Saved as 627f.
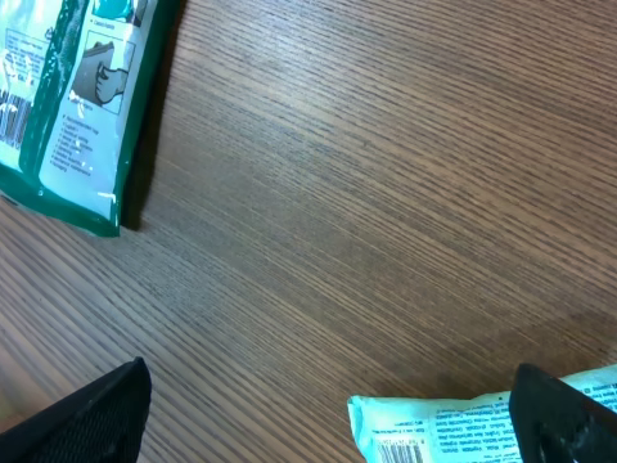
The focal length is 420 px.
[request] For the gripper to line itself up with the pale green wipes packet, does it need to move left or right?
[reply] right
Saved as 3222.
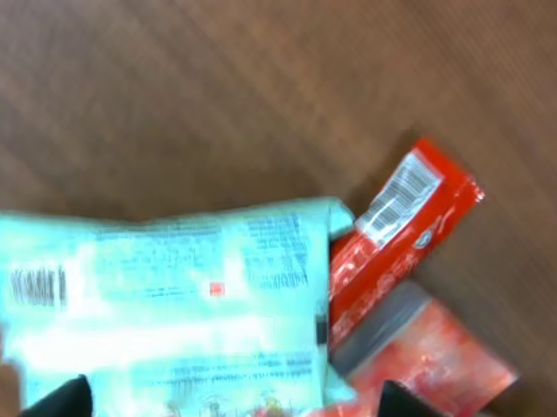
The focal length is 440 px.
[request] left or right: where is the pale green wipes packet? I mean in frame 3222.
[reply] left
